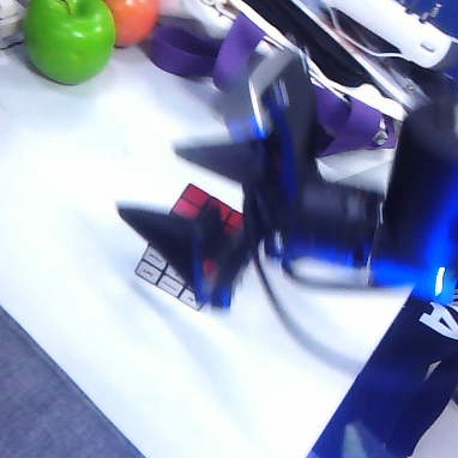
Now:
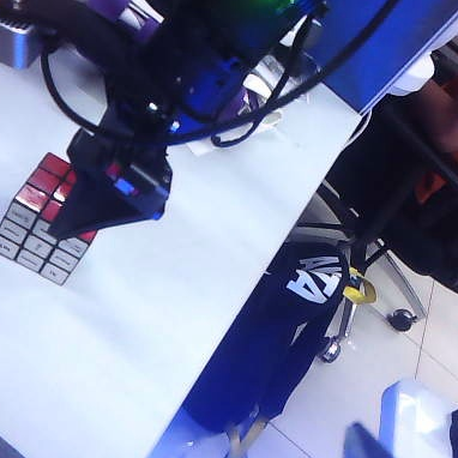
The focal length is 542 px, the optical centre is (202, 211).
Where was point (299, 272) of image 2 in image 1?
[433, 305]
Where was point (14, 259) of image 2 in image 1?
[156, 284]
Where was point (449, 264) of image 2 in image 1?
out of view
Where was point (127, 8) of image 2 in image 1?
[263, 41]
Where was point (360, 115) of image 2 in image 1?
out of view
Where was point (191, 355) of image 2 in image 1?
[327, 390]
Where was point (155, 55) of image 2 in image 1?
moved
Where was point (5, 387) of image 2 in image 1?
[150, 408]
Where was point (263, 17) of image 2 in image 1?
moved
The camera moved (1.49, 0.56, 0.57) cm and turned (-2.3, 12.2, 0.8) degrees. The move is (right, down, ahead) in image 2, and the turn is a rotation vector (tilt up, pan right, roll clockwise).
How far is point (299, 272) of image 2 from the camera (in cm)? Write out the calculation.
In image 1: (433, 305)
Lens distortion: small
Without the rotation = (433, 305) rotated by (2.3, -12.2, -0.8) degrees = (306, 275)
Shift in x = 306 - 299 = 7 px, too small to triangulate
Estimated depth ≈ 106.0 cm
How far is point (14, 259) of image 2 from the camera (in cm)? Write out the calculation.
In image 1: (156, 284)
Lens distortion: small
Without the rotation = (156, 284) rotated by (2.3, -12.2, -0.8) degrees = (37, 266)
Shift in x = 37 - 14 = 23 px
Pixels from centre = 37 - 202 = -165 px
Depth = (focal length × move right - pixels from centre × move ahead) / shift = (542 × 1.49 - (-165) × 0.57) / 23 = (807.58 - (-94.05)) / 23 = 901.63 / 23 = 39.2 cm
